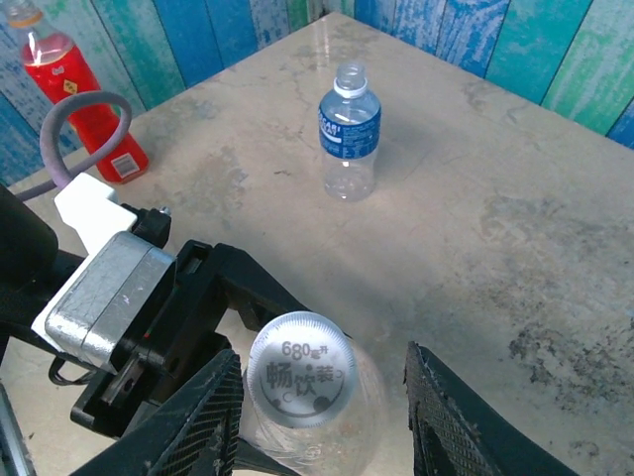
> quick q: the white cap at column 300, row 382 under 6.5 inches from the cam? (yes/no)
yes
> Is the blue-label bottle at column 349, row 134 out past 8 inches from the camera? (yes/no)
yes
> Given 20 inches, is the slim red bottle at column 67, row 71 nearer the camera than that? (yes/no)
yes
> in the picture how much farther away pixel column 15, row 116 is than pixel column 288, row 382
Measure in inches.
approximately 18 inches
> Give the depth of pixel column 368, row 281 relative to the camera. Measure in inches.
approximately 16 inches
